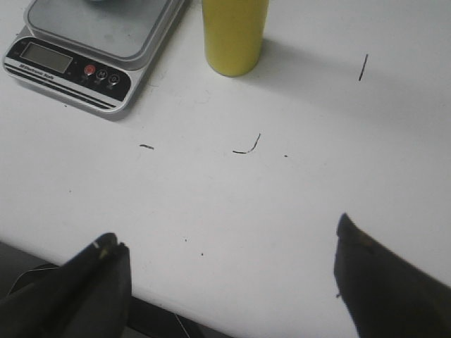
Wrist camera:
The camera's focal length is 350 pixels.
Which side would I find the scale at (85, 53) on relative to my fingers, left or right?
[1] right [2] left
2
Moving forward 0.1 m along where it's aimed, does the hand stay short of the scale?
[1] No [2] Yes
2
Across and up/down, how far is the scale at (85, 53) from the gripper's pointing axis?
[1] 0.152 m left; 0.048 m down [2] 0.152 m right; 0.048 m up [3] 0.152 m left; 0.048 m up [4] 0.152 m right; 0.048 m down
3
